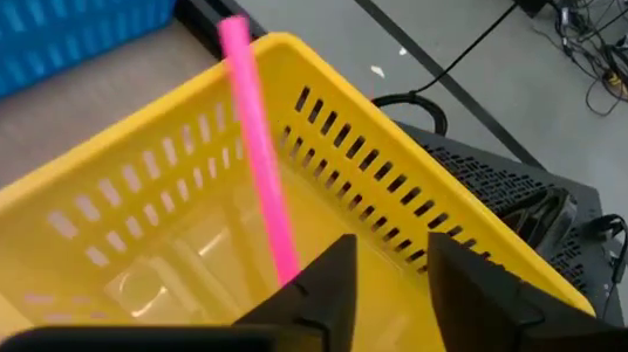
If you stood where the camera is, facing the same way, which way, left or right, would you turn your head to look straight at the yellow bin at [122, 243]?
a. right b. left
b.
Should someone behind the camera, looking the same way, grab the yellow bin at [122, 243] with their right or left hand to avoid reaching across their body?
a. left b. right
a.
